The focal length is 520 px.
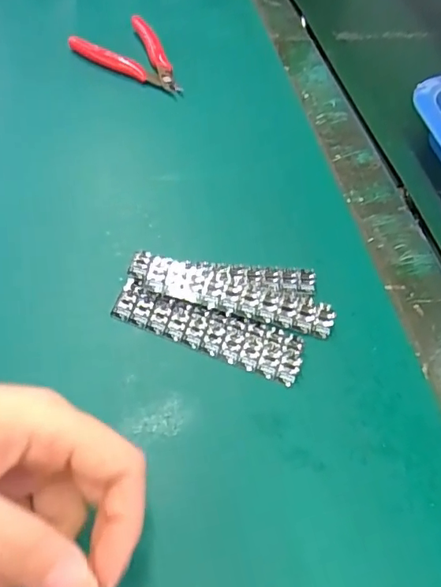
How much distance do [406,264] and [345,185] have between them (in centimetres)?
8.1

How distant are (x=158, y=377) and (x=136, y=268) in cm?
6.8

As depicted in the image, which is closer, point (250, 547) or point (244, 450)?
point (250, 547)

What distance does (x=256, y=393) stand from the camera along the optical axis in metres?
0.273

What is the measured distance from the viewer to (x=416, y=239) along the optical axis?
356mm

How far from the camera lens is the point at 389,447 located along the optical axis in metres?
0.262

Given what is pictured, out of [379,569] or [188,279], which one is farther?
[188,279]

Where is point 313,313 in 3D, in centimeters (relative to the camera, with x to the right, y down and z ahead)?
(5.3, 1.1, 29.9)

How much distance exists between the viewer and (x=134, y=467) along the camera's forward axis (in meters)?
0.182

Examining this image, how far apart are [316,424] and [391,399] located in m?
0.046

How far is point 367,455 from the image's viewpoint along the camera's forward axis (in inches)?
10.07

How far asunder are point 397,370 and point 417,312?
0.154 ft

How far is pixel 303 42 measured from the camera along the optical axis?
52.4cm

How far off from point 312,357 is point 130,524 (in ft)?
0.478

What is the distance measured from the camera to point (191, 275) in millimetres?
299

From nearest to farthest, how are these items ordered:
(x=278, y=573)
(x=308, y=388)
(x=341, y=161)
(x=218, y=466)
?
(x=278, y=573), (x=218, y=466), (x=308, y=388), (x=341, y=161)

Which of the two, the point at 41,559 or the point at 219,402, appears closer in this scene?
the point at 41,559

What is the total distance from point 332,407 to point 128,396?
0.106m

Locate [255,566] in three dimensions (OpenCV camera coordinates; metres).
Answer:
(0.015, 0.118, 0.227)

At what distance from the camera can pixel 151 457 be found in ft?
0.826

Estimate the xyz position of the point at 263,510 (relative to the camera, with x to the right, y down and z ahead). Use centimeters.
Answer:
(2.0, 10.0, 24.2)

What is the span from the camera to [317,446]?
25.7cm

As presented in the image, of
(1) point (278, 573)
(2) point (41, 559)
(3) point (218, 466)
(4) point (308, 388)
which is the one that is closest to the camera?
(2) point (41, 559)
